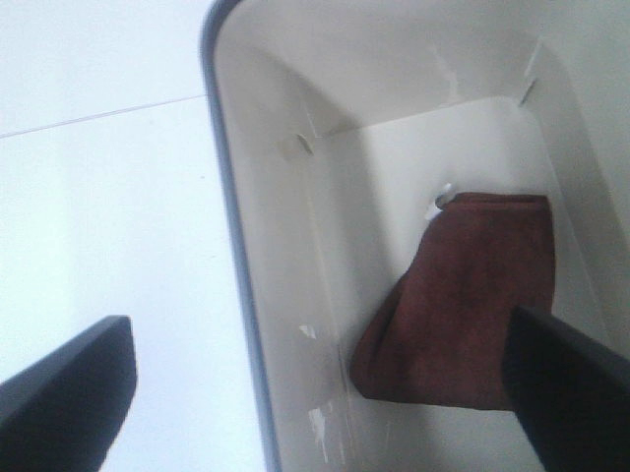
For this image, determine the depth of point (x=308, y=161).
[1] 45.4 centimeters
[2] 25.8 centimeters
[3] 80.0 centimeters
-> 1
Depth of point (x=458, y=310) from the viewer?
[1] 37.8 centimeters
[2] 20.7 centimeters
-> 1
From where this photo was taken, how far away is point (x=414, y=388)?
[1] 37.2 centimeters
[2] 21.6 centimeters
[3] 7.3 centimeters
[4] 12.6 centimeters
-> 1
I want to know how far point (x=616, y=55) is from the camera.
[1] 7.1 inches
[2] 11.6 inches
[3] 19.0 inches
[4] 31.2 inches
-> 2
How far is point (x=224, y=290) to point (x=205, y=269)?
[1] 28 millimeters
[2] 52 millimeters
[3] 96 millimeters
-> 1
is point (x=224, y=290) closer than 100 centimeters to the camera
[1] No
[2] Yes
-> 2
